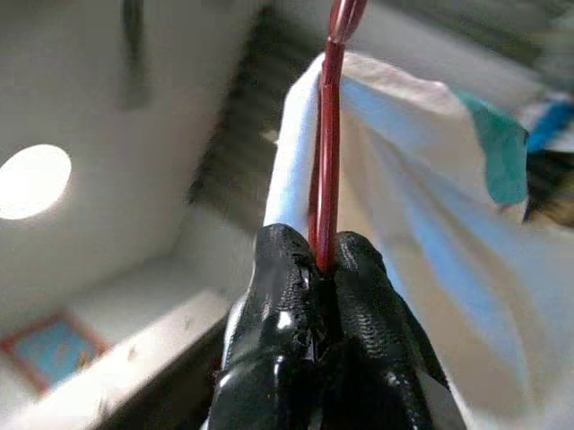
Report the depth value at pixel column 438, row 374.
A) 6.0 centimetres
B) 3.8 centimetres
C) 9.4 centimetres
A
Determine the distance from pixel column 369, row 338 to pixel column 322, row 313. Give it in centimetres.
0.9 centimetres.
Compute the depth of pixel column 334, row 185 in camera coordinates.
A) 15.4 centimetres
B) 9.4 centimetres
B
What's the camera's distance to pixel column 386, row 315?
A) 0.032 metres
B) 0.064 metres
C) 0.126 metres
B
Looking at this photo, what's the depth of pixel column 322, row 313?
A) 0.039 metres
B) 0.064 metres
B
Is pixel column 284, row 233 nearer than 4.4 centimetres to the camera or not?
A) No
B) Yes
A
